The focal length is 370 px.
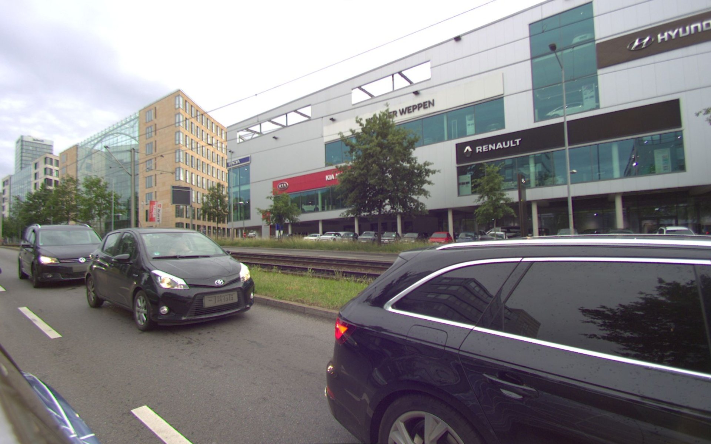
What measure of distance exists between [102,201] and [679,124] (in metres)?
80.4

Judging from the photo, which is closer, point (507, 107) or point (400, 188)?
point (507, 107)

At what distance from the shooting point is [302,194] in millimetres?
50401

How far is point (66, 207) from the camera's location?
75.3 metres

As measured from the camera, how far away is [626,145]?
28064 millimetres

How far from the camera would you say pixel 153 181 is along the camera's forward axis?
76.3 m

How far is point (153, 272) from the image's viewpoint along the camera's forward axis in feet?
17.4

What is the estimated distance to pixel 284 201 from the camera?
37330 mm

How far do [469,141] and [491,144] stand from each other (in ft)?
7.24

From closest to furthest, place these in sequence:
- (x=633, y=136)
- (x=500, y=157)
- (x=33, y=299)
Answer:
(x=33, y=299)
(x=633, y=136)
(x=500, y=157)

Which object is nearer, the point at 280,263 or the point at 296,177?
the point at 280,263

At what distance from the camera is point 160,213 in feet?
225

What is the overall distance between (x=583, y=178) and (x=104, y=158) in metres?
36.8

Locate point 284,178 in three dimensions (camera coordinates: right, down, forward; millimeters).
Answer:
(-9379, -5795, 52595)

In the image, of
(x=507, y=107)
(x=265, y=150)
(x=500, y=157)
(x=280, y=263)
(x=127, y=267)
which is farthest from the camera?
(x=265, y=150)

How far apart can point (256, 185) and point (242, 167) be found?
15.9 ft

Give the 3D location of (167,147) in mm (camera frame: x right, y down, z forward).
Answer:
(-36167, -14125, 73301)

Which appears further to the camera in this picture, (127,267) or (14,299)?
(14,299)

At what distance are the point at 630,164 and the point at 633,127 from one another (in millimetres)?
2643

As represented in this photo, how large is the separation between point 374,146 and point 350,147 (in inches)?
136

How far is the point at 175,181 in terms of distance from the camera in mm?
71164

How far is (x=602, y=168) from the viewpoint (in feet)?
95.4

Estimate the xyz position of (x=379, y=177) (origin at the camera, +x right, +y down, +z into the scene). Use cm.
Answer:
(218, -314, 2748)
